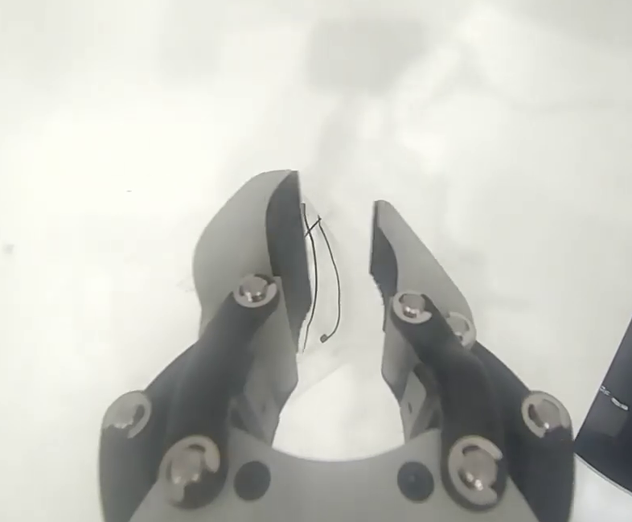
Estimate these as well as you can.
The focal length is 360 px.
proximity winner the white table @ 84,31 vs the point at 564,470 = point at 564,470
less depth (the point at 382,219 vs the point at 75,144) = point at 382,219
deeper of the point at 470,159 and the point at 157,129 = point at 157,129
